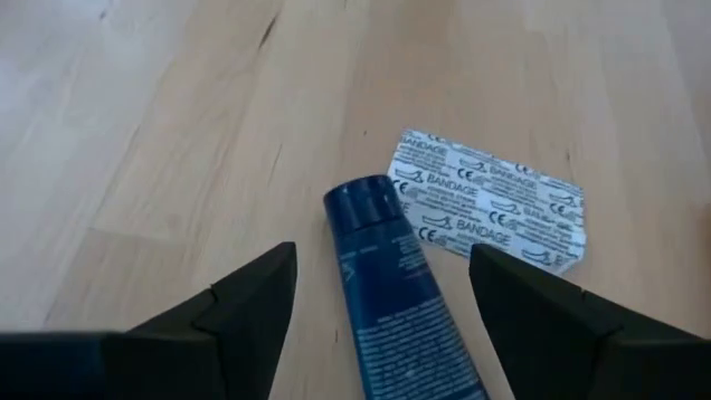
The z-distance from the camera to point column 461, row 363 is 4.9 in.
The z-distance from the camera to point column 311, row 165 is 6.5 in.
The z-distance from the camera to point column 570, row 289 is 3.0 in.
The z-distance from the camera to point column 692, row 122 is 7.7 in.
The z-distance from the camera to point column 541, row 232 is 6.2 in.
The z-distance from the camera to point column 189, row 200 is 6.1 in.
